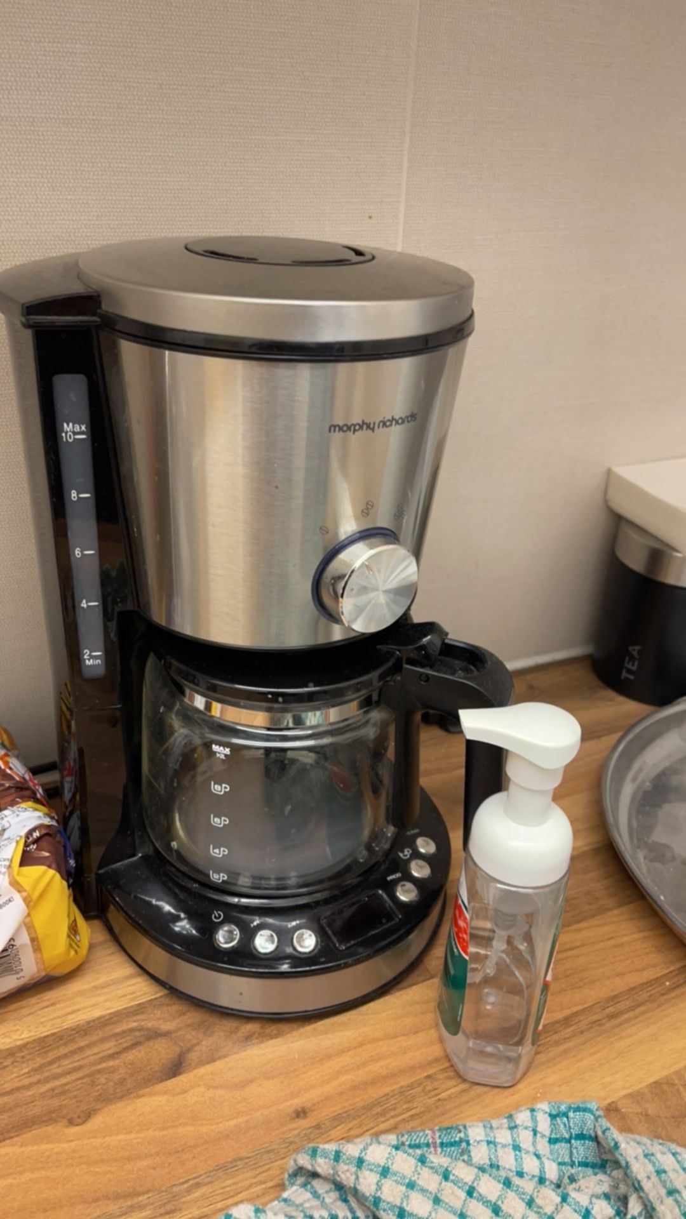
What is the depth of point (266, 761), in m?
0.61
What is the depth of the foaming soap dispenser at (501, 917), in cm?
55.1
